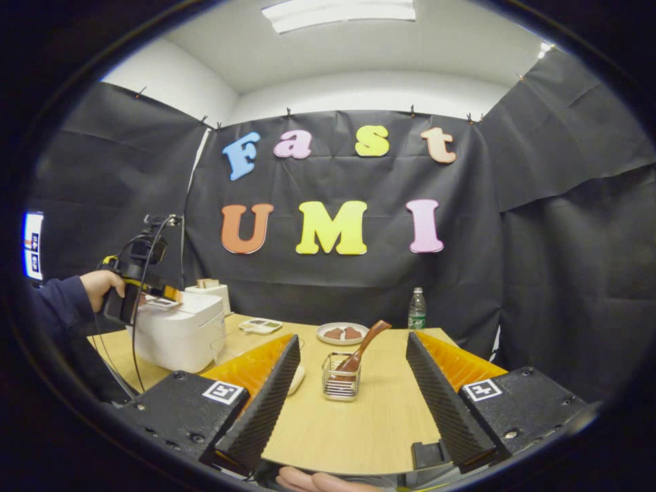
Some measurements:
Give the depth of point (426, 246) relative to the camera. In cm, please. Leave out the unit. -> 94.1
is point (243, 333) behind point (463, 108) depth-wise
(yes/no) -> no
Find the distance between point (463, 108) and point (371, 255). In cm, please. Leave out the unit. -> 135.9
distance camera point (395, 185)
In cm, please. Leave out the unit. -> 103.0
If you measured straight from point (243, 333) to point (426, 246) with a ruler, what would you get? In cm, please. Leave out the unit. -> 89.6
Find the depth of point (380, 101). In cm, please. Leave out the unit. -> 115.6
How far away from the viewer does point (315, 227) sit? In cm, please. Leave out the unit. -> 107.7
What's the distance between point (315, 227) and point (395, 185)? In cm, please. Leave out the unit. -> 46.9
